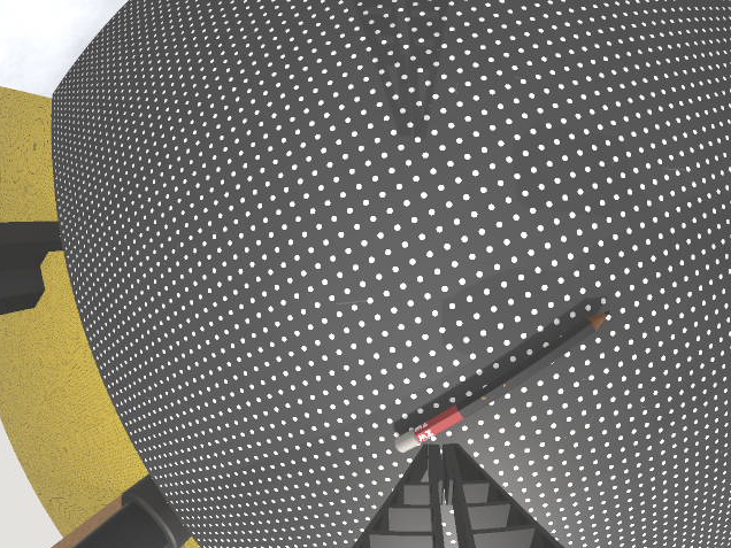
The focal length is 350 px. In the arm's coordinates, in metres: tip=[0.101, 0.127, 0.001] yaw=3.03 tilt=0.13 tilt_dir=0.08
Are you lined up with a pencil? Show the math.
Pencil: at (501, 384)
Where the gripper would land: (448, 372)
Error right in the picture ≈ 0.029 m
Error up in the picture ≈ -0.003 m
Picture right, in the arm's axes = (cos(yaw), sin(yaw)) = (cos(3.03), sin(3.03)) = (-0.994, 0.111)
Picture up, in the arm's axes = (-sin(yaw), cos(yaw)) = (-0.111, -0.994)
Move = error right × picture right + error up × picture up = 0.029 × (-0.994, 0.111) + (-0.003) × (-0.111, -0.994) = (-0.028, 0.006) m
Target = tip + move = (0.101, 0.127) + (-0.028, 0.006) = (0.073, 0.133) m
Distance to move = √((-0.028)² + 0.006²) = 0.029 m
Lined up (within 0.02 m)? 0.029 ≥ 0.02, so no
